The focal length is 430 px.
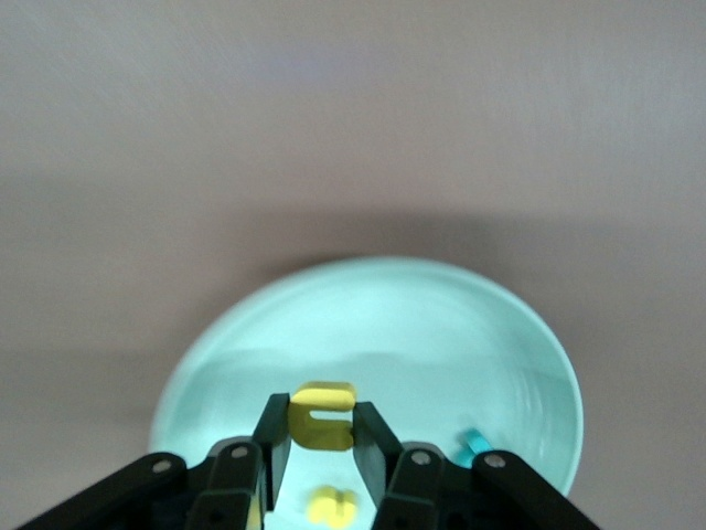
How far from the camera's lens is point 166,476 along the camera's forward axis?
0.106 metres

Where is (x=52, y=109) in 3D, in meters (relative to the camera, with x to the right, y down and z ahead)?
(-0.118, -0.061, 0.164)

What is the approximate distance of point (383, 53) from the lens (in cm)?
17.3

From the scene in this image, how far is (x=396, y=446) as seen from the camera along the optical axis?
0.122 meters

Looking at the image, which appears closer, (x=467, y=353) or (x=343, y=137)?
(x=343, y=137)

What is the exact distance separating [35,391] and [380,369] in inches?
6.28

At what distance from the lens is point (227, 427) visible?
203 millimetres

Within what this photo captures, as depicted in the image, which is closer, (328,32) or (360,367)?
(328,32)

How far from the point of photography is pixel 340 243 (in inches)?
7.56

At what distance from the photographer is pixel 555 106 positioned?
7.36 inches

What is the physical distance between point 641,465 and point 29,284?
33.4 centimetres

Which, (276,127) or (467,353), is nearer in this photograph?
(276,127)

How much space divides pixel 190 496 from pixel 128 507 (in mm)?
15

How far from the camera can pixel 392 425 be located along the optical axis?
0.217m

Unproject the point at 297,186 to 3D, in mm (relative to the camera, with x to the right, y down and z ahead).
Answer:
(-25, -35, 183)

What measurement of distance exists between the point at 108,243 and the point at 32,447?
0.110m

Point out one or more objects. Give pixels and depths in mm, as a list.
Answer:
- yellow letter (303,422): 152 mm
- teal letter (475,443): 220 mm
- green plate (441,330): 202 mm

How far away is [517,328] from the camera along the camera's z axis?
19.5 centimetres
